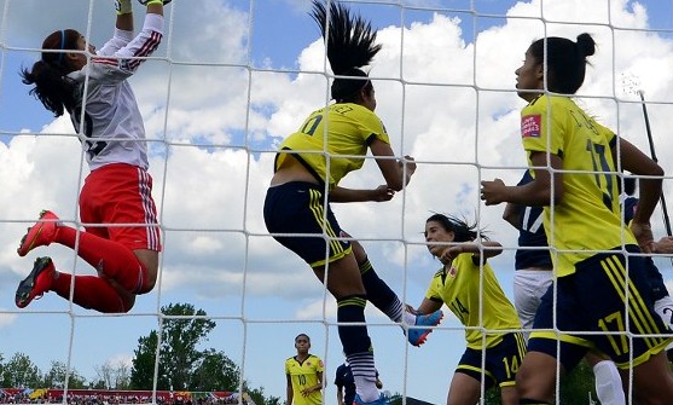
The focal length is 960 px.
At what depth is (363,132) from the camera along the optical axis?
477 cm

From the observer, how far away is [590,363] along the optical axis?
4.15 m

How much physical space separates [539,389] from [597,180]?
93 centimetres

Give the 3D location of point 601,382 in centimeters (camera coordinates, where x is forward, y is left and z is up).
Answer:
(409, -113, -77)

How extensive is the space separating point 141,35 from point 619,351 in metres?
2.50

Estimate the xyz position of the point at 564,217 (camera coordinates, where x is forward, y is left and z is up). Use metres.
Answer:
(3.93, -0.94, -0.06)

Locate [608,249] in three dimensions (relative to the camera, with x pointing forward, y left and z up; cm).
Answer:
(378, -108, -19)

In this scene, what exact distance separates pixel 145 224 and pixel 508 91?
174 cm

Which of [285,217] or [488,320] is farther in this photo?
[488,320]

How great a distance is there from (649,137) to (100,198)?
2949mm

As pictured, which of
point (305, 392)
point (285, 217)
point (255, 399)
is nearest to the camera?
point (285, 217)

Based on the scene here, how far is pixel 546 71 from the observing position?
4.15 meters

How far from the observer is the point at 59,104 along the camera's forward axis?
15.2 ft

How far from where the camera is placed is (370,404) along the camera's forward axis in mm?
5099

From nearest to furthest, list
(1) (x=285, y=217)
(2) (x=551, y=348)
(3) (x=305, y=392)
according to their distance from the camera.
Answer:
(2) (x=551, y=348), (1) (x=285, y=217), (3) (x=305, y=392)

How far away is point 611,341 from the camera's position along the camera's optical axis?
3.81 meters

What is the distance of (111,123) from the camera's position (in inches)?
181

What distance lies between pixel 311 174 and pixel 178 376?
39766 millimetres

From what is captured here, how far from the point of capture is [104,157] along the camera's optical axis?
15.2 ft

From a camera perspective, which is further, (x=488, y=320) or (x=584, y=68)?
(x=488, y=320)

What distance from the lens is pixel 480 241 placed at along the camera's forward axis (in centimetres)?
425

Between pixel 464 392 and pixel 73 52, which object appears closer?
pixel 73 52

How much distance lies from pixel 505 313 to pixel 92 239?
2.84 m
